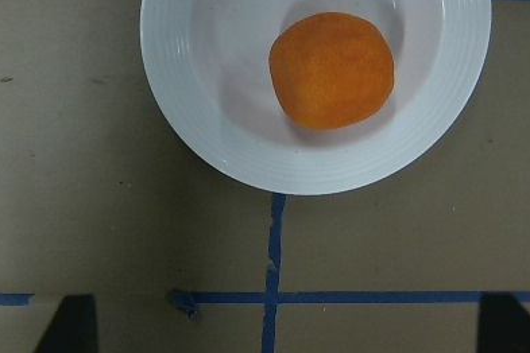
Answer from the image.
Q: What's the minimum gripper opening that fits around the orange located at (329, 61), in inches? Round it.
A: Approximately 3in.
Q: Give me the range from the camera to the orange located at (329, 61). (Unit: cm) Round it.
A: Approximately 36cm.
